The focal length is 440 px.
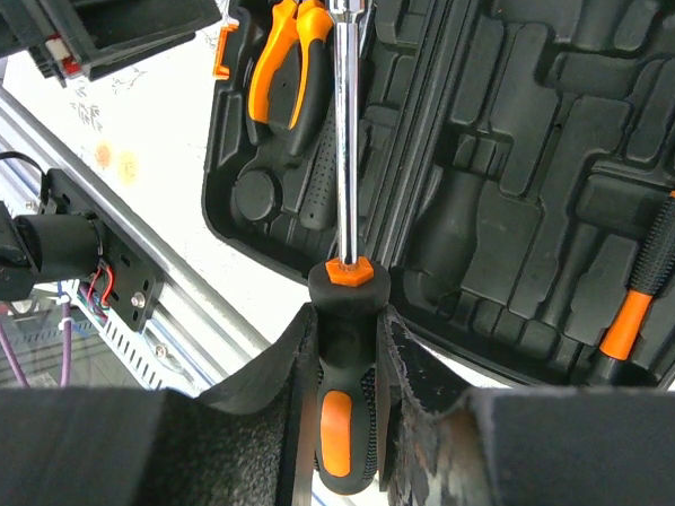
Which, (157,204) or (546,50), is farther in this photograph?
(157,204)

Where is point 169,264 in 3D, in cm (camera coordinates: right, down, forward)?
(-14.7, 1.1, 39.1)

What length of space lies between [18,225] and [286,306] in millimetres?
244

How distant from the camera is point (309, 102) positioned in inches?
10.54

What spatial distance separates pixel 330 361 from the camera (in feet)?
0.438

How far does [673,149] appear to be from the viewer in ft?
0.588

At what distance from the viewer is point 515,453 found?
0.030 m

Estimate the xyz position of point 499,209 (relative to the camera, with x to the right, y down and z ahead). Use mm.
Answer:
(83, -22, 224)

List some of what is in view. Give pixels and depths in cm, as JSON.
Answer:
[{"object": "screwdriver", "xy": [344, 150], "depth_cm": 11.3}, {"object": "case", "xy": [516, 129], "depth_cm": 21.0}]

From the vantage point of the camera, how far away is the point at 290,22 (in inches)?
10.80

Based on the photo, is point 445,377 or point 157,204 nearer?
point 445,377

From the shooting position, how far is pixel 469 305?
24.5 cm

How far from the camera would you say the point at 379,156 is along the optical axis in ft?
0.821

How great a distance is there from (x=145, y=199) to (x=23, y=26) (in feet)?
0.661

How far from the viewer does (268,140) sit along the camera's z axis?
11.97 inches

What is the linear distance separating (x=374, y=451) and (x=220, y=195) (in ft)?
0.736

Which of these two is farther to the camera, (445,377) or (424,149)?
(424,149)

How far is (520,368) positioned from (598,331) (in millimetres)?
42
